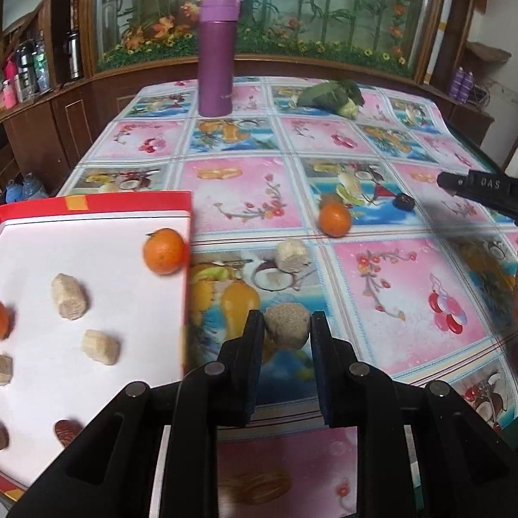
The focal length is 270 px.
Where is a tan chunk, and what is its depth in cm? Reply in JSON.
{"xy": [287, 325], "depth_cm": 11.9}
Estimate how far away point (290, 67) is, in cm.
107.3
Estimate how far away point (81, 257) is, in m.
0.18
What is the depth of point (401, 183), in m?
0.33
